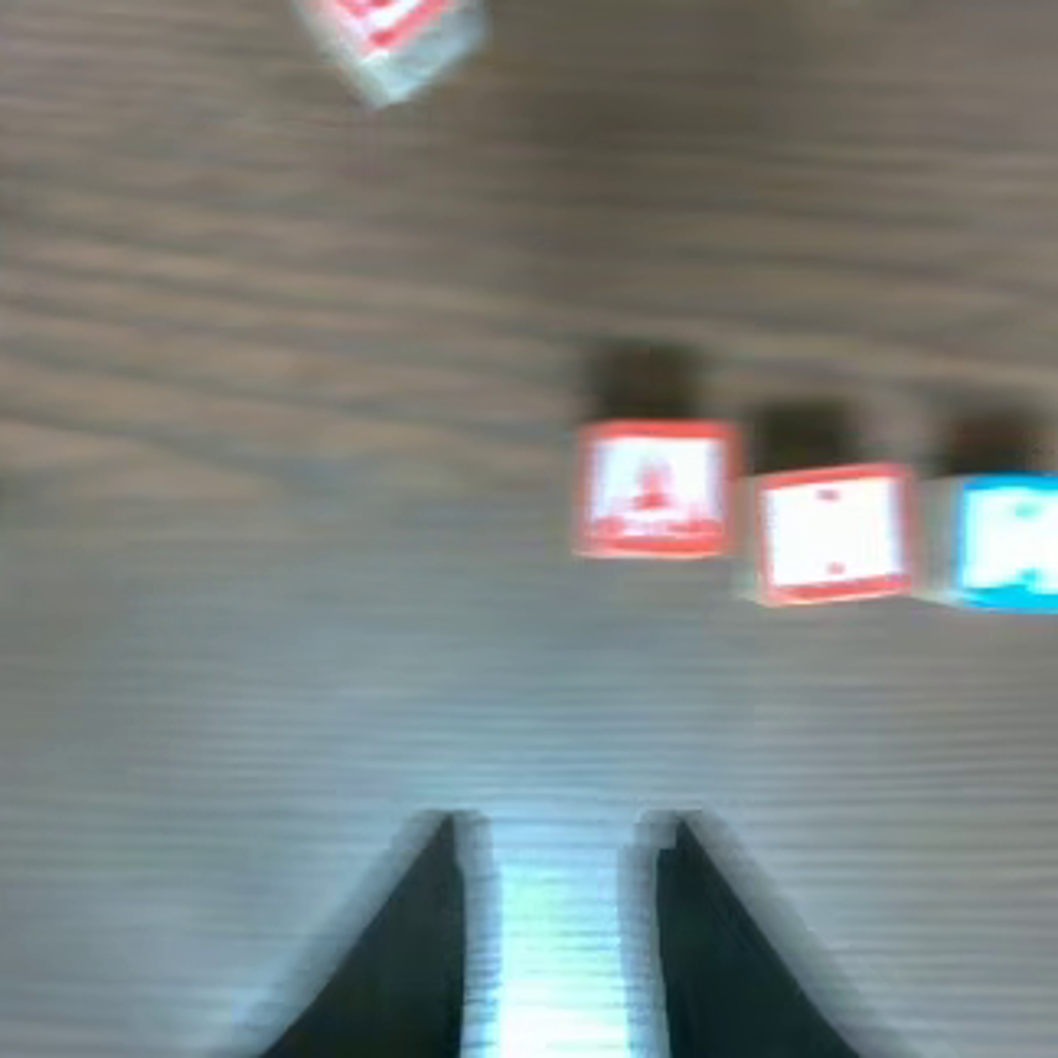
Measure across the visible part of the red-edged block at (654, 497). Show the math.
Real size ~ 3.0 cm
Edges: (654, 422), (654, 556)
Size in the image = 556 - 422 = 134 px
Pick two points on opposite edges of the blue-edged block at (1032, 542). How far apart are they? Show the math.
Real size ~ 3.0 cm
Edges: (1029, 613), (1035, 479)
Size in the image = sqrt((1035 - 1029)**2 + (613 - 479)**2) = 134 px
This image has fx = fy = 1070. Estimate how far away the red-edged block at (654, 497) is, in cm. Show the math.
Distance from the camera = focal length * real size / size in the image = 1070 * 3.0 / 134 = 24.0 cm
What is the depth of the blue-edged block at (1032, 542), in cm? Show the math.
Distance from the camera = focal length * real size / size in the image = 1070 * 3.0 / 134 = 24.0 cm
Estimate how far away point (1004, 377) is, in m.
0.271
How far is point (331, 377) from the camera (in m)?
0.266
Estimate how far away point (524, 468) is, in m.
0.267
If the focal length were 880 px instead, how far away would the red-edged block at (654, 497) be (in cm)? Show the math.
Distance from the camera = focal length * real size / size in the image = 880 * 3.0 / 134 = 19.7 cm
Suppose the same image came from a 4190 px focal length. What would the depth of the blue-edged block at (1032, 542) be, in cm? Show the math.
Distance from the camera = focal length * real size / size in the image = 4190 * 3.0 / 134 = 93.8 cm
